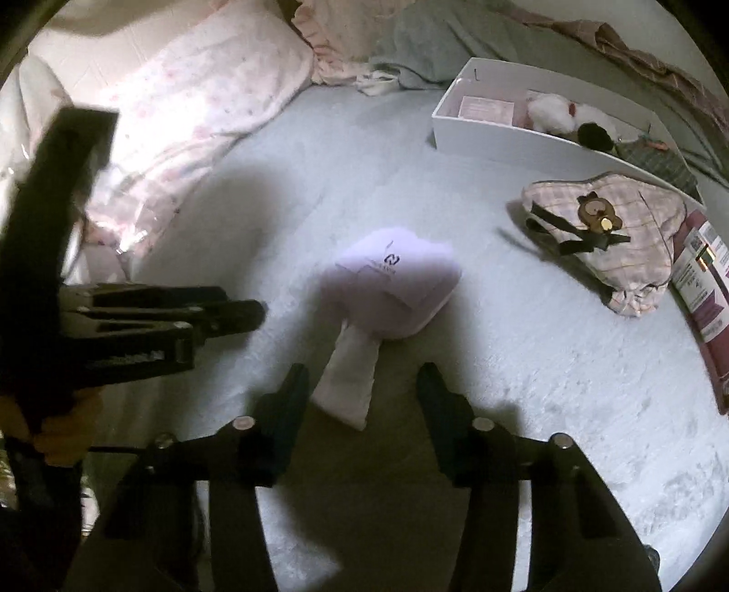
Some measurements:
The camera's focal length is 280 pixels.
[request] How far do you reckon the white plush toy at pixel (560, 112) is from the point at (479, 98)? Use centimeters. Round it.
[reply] around 9 centimeters
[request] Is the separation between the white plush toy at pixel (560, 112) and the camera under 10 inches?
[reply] yep
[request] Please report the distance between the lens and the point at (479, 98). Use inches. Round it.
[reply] around 8 inches
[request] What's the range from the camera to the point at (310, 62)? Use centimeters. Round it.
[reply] around 47 centimeters
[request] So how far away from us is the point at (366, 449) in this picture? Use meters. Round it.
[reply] around 0.11 meters
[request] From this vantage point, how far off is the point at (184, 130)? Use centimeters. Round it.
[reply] around 31 centimeters
